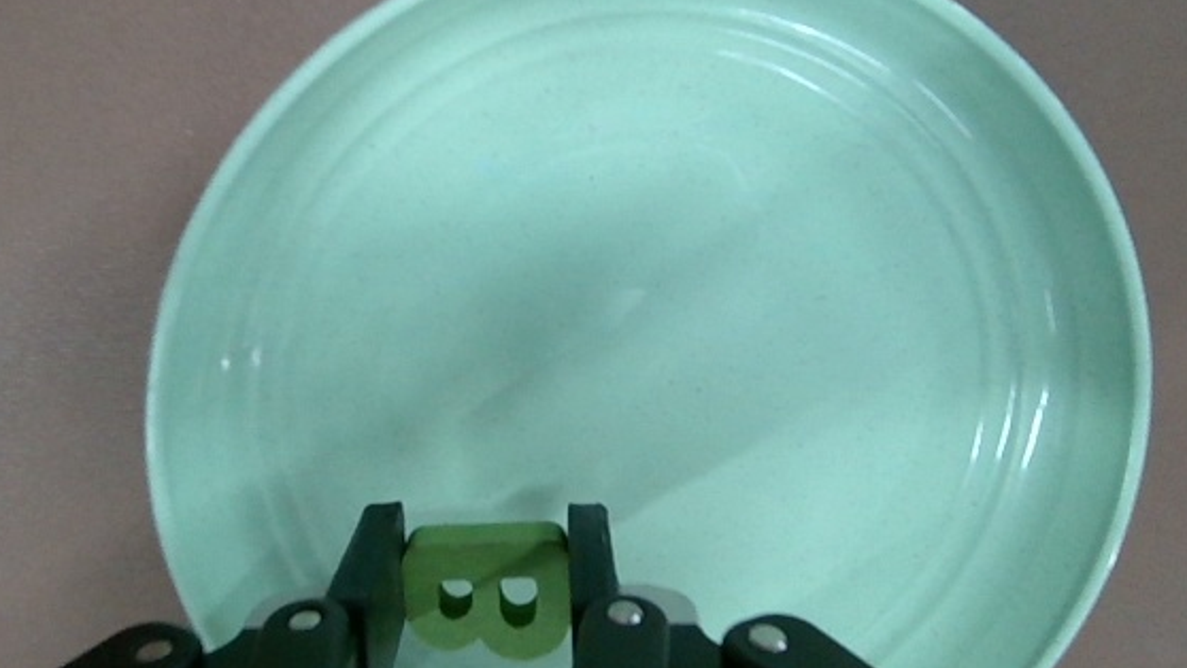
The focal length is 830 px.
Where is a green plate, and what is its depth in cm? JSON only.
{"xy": [703, 205], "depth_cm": 17.7}
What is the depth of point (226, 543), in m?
0.17
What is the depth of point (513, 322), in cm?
17.9
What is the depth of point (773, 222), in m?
0.18
